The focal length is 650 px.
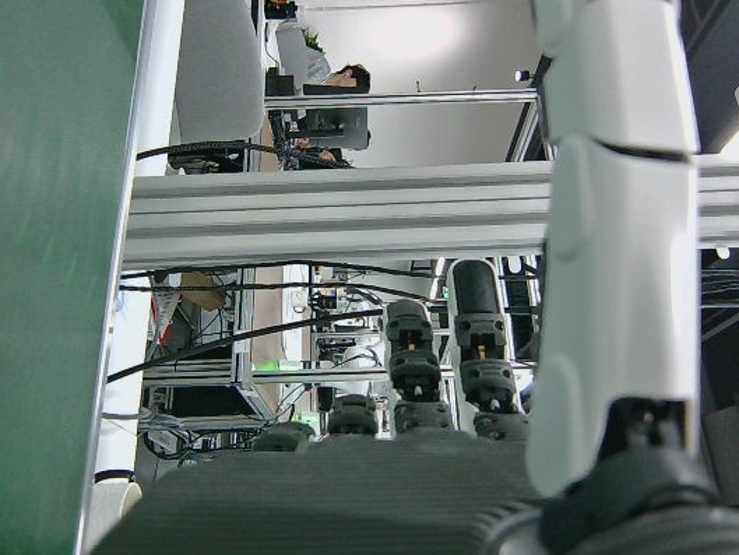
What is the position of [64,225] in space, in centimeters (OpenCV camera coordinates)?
(-11.1, -1.9, 23.2)

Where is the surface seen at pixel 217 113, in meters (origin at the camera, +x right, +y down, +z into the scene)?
(-0.454, -0.488, 1.911)

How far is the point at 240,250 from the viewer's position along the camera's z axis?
1.445 feet

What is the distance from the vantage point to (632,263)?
2.98 inches

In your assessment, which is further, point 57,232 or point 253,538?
point 57,232

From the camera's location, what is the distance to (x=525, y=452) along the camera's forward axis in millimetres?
92

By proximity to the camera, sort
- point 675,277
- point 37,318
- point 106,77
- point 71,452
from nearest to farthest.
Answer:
point 675,277 → point 37,318 → point 71,452 → point 106,77

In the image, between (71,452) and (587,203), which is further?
(71,452)

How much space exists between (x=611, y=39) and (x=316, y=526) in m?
0.082

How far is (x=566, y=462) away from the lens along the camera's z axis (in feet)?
0.255

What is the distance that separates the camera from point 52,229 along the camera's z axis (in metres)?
0.221

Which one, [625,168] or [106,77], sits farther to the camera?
[106,77]

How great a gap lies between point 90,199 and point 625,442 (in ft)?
0.773

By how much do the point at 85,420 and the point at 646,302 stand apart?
23.4cm

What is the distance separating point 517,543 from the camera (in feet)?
0.247

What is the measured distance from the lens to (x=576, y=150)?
3.23 inches

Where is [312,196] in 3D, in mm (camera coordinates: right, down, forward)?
(-40, -56, 449)

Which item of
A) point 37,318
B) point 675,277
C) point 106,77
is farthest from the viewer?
point 106,77

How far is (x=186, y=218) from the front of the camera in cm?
44.3

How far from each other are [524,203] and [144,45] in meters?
0.262

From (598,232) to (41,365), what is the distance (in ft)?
0.635

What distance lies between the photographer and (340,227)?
44.4 cm
